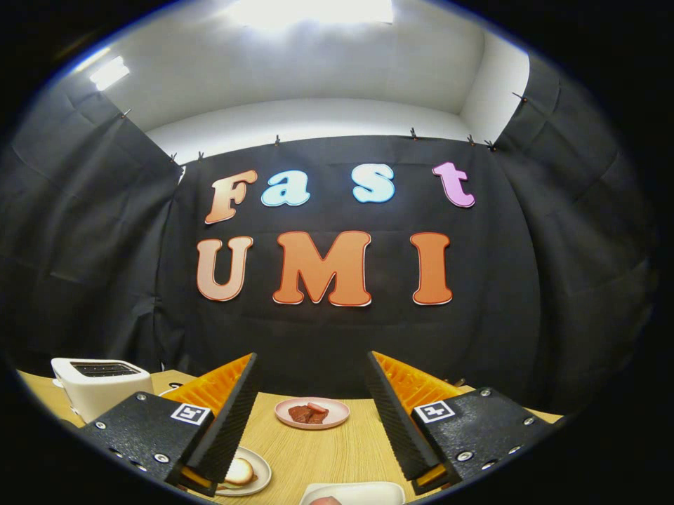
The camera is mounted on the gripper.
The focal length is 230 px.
Who's closer to the camera, pixel column 168, row 339 or the pink plate at column 312, row 412?
[A] pixel column 168, row 339
[B] the pink plate at column 312, row 412
Answer: [B]
Depth to pixel column 366, row 278, please.
[A] 0.824m
[B] 0.428m
[C] 0.116m
[D] 0.223m
Answer: [A]
Tell me the distance from the viewpoint to pixel column 224, row 278.
[A] 0.474m
[B] 1.790m
[C] 0.244m
[D] 0.922m
Answer: [D]
Not the pixel distance, the real one: how far is the pink plate at column 312, row 412 from pixel column 224, row 278?
[A] 0.737m
[B] 1.616m
Answer: [A]
